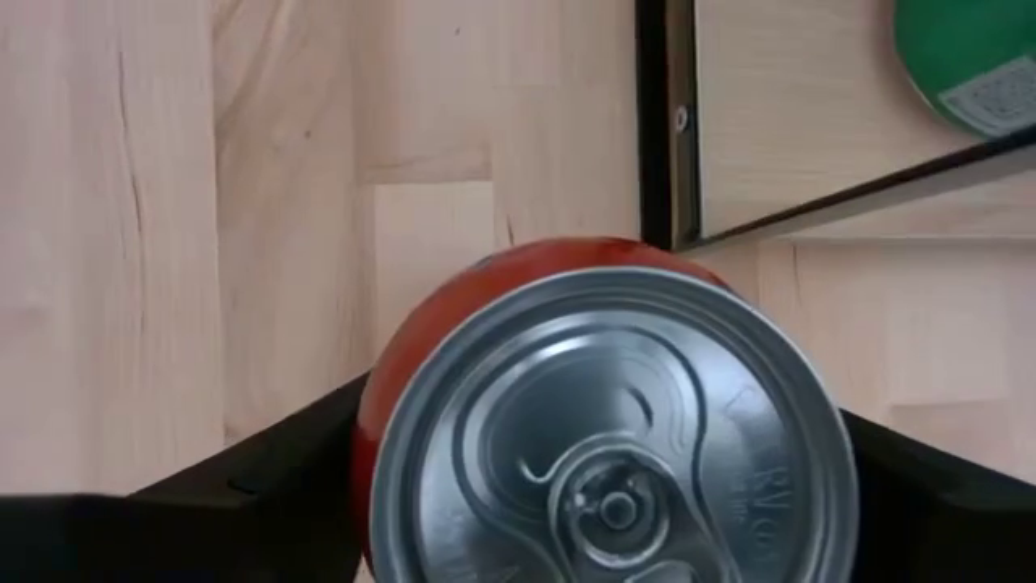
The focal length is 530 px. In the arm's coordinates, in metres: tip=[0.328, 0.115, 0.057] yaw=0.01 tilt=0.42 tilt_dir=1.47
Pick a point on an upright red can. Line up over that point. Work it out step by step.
Upright red can: pixel (602, 434)
Going straight down, the gripper lands at: (564, 385)
Error right in the picture ≈ -0.002 m
Error up in the picture ≈ -0.002 m
Picture right, in the arm's axes = (cos(yaw), sin(yaw)) = (cos(0.01), sin(0.01)) = (1.000, 0.010)
Picture up, in the arm's axes = (-sin(yaw), cos(yaw)) = (-0.010, 1.000)
Move = error right × picture right + error up × picture up = -0.002 × (1.000, 0.010) + (-0.002) × (-0.010, 1.000) = (-0.002, -0.002) m
Target = tip + move = (0.328, 0.115) + (-0.002, -0.002) = (0.326, 0.113) m
Distance to move = √((-0.002)² + (-0.002)²) = 0.003 m
Lined up before moving (within 0.02 m)? 0.003 < 0.02, so yes
